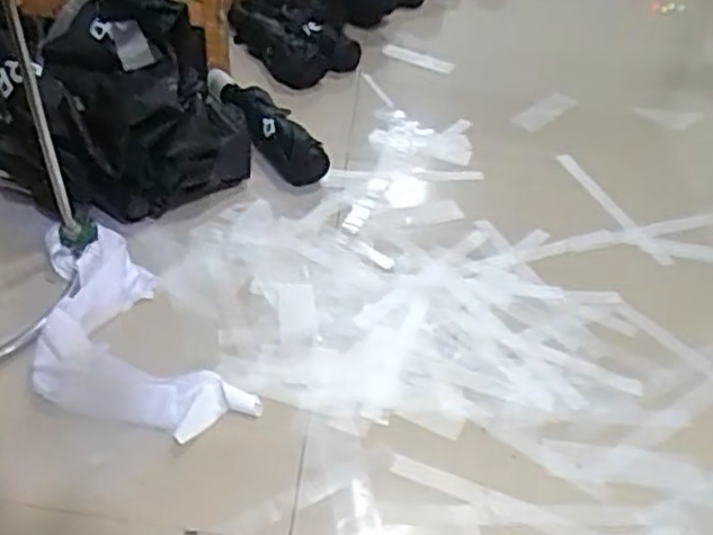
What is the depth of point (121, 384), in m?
0.791
